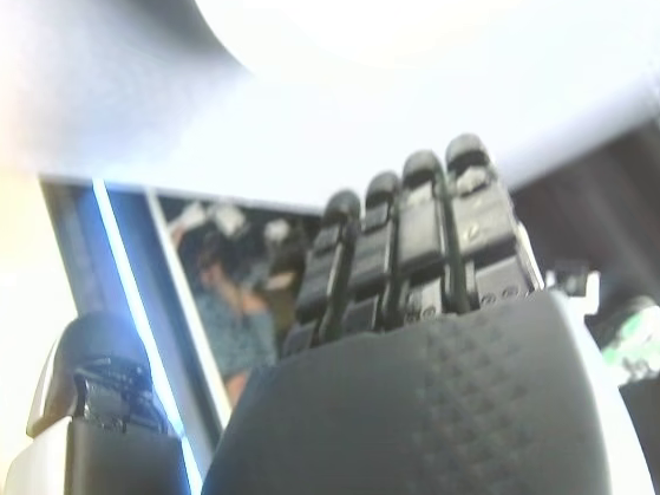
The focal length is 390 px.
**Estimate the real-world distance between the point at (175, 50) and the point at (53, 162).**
9.7 cm

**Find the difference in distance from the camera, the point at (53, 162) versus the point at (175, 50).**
2.9 cm

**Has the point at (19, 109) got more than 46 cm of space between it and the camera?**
no

